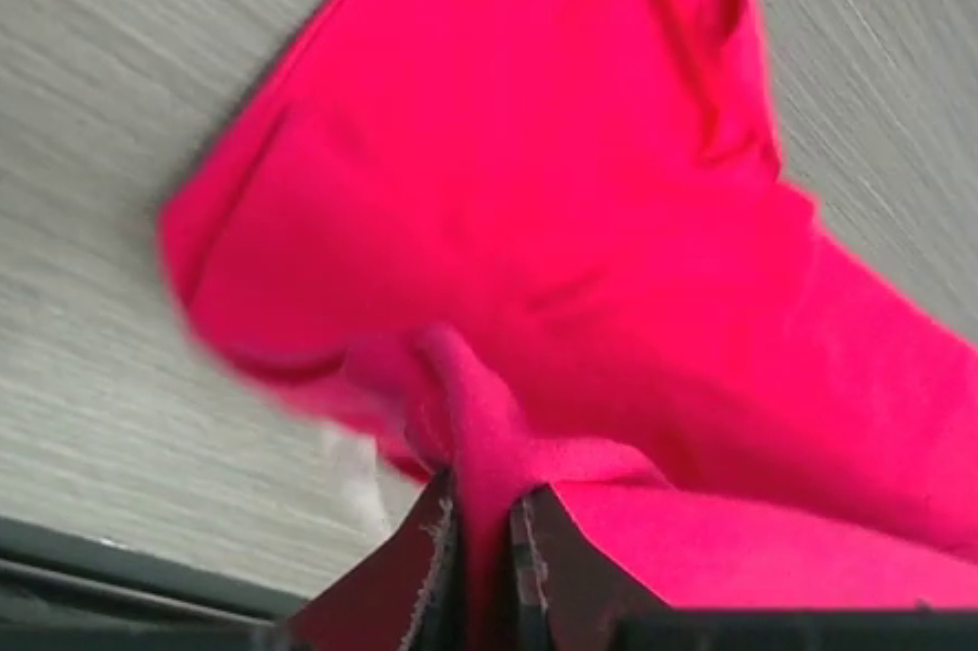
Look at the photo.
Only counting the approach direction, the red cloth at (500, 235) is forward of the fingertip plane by 157 mm.
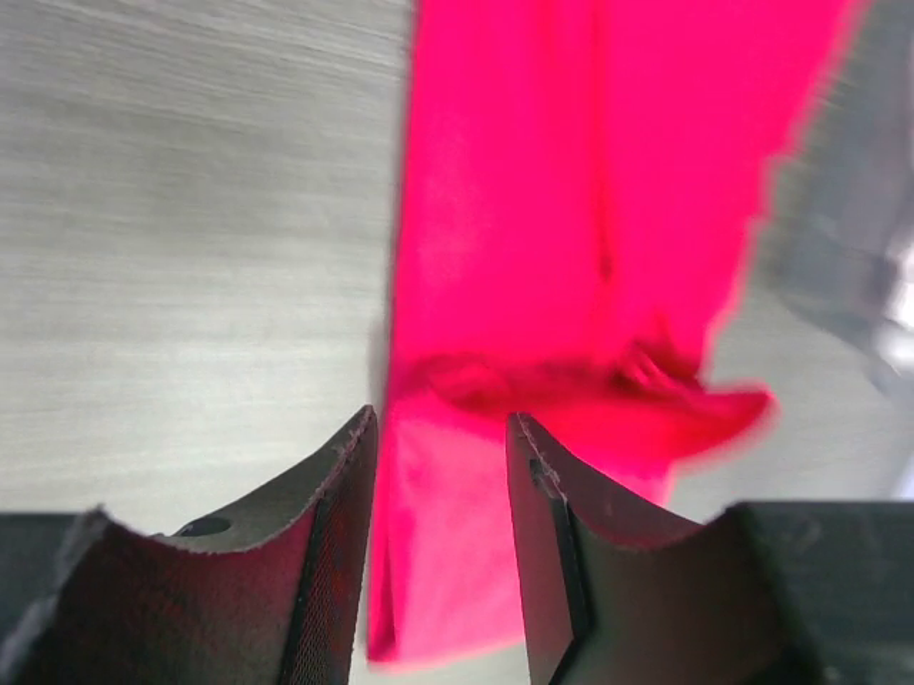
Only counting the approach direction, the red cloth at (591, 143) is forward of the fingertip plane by 149 mm.
